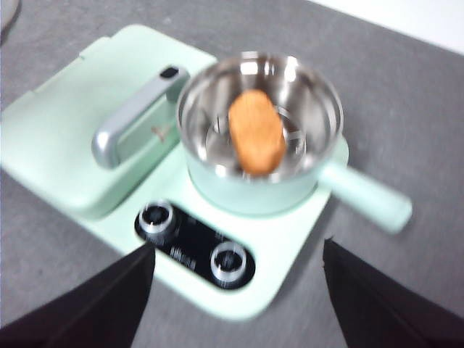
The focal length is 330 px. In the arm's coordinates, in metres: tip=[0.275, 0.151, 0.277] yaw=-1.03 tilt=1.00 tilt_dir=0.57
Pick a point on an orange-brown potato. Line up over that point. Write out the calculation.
Orange-brown potato: pixel (257, 130)
Spot straight below the gripper: below the image
Gap right in the image: about 0.013 m
Gap up in the image: about 0.159 m
Image right, in the arm's axes = (cos(yaw), sin(yaw)) = (cos(-1.03), sin(-1.03)) = (0.515, -0.857)
Image up, in the arm's axes = (-sin(yaw), cos(yaw)) = (0.857, 0.515)
Move = gap right * image right + gap up * image up = 0.013 * (0.515, -0.857) + 0.159 * (0.857, 0.515) = (0.143, 0.071) m
New position = tip + move = (0.275, 0.151) + (0.143, 0.071) = (0.418, 0.222) m
Length of the move = sqrt(0.143^2 + 0.071^2) = 0.160 m
Lined up already (within 0.02 m)? 0.160 >= 0.02, so no
